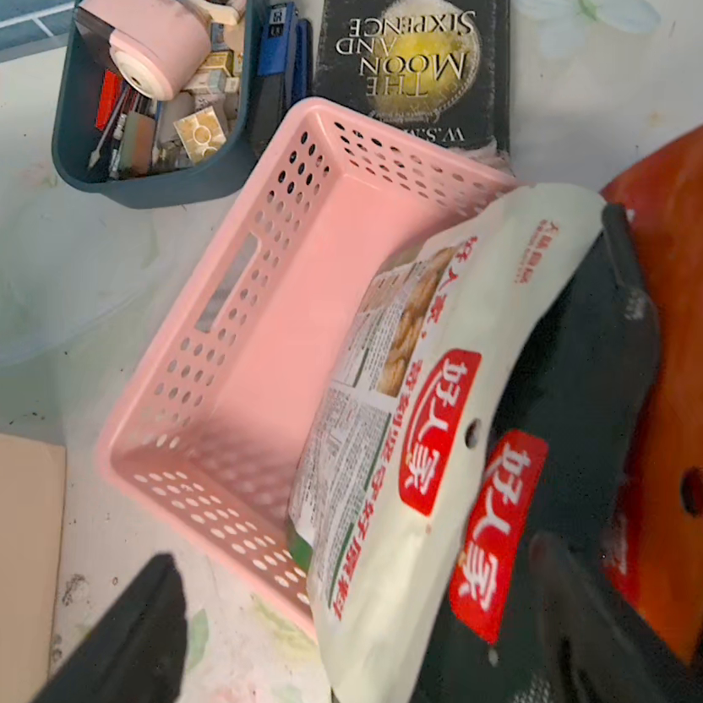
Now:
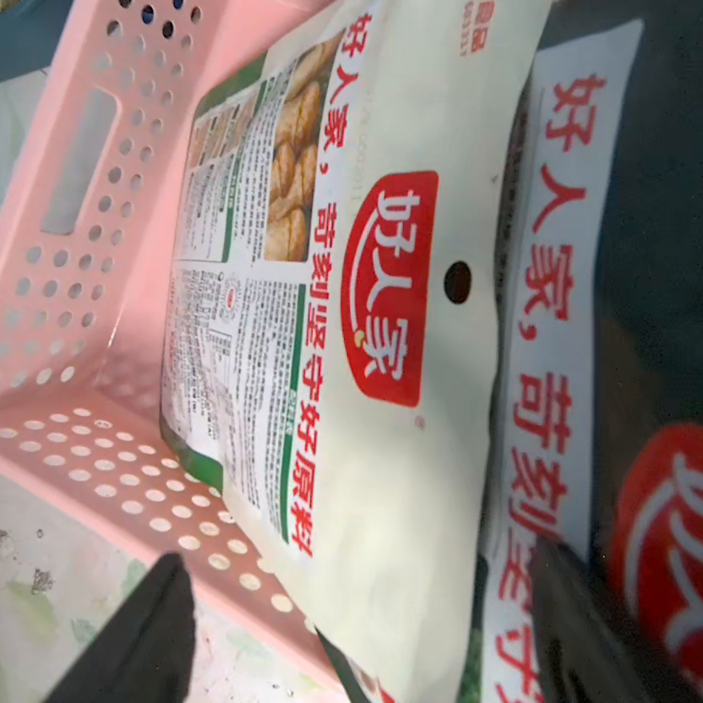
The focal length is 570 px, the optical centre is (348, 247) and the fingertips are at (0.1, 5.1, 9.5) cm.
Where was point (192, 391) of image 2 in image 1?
[308, 483]
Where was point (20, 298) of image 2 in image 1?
[168, 374]
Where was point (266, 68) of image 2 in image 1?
[420, 254]
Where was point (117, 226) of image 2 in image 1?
[234, 331]
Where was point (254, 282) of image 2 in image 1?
[365, 406]
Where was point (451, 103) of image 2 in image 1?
[502, 311]
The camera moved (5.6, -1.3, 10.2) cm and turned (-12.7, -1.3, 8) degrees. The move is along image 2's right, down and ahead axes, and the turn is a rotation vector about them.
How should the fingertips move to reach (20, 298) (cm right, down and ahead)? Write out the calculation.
In image 1: (168, 374)
Lens distortion: small
Corrected for the turn = (168, 374) rotated by (12.7, 1.3, -8) degrees = (197, 268)
Shift in x = 197 - 20 = 177 px
Pixels from centre = 197 - 348 = -151 px
Depth = (focal length * move right - pixels from centre * move ahead) / shift = (570 * 5.6 - (-151) * 10.2) / 177 = (3192 - (-1540.2)) / 177 = 4732.2 / 177 = 26.7 cm
Right of the camera ~ -15.4 cm
Down from the camera ~ 2.2 cm
Offset = (right, down, depth) - fingertips = (-15.4, 2.2, 26.7) - (0.1, 5.1, 9.5) = (-15.5, -2.9, 17.2) cm
Between the fingers? no
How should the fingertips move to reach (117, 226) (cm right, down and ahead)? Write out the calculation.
In image 1: (234, 331)
Lens distortion: small
Corrected for the turn = (234, 331) rotated by (12.7, 1.3, -8) degrees = (252, 218)
Shift in x = 252 - 117 = 135 px
Pixels from centre = 252 - 348 = -96 px
Depth = (focal length * move right - pixels from centre * move ahead) / shift = (570 * 5.6 - (-96) * 10.2) / 135 = (3192 - (-979.2)) / 135 = 4171.2 / 135 = 30.9 cm
Right of the camera = (x - centre x) * depth / focal length = (117 - 348) * 30.9 / 570 = -12.5 cm
Down from the camera = (y - centre y) * depth / focal length = (226 - 247) * 30.9 / 570 = -1.1 cm
Offset = (right, down, depth) - fingertips = (-12.5, -1.1, 30.9) - (0.1, 5.1, 9.5) = (-12.6, -6.2, 21.4) cm
Between the fingers? no
